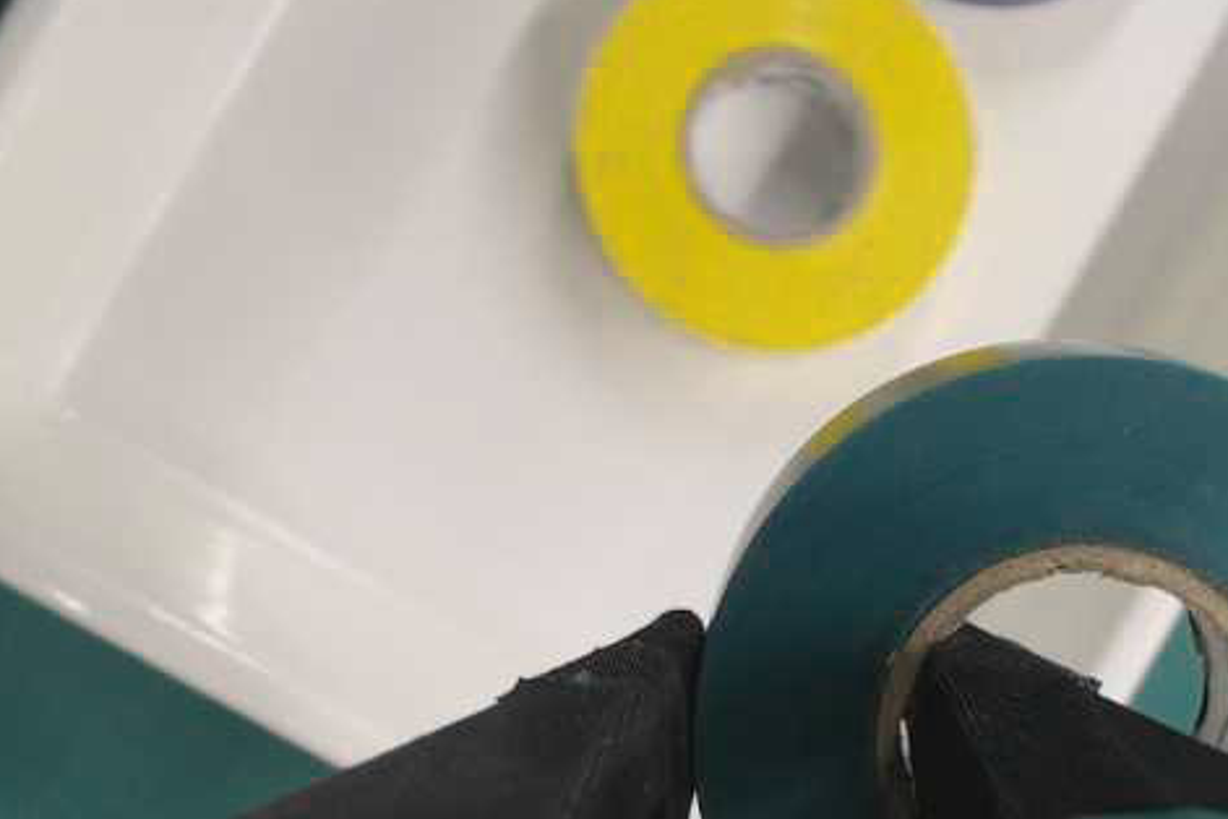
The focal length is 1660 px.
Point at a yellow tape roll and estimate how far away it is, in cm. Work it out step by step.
Pixel: (739, 285)
Edge pixels: (580, 166), (971, 166)
Apparent span = 971 − 580 = 391 px
Real span ≈ 7.3 cm
Distance = focal length × real span ÷ apparent span = 1660 × 7.3 ÷ 391 = 31.0 cm
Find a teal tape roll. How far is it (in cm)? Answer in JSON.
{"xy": [999, 455], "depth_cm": 13.6}
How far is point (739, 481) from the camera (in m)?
0.33
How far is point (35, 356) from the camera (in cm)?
30.4
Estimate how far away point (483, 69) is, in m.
0.32
